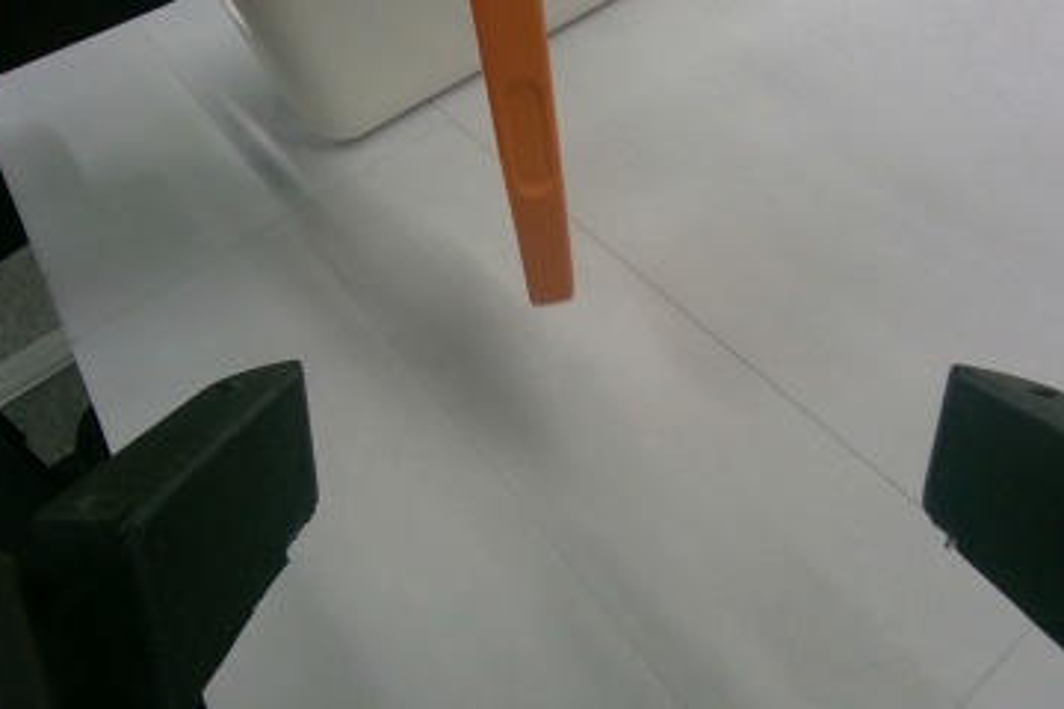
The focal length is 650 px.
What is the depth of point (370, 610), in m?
0.199
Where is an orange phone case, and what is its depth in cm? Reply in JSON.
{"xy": [512, 45], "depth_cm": 11.2}
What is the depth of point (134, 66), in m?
0.387
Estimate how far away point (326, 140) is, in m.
0.327
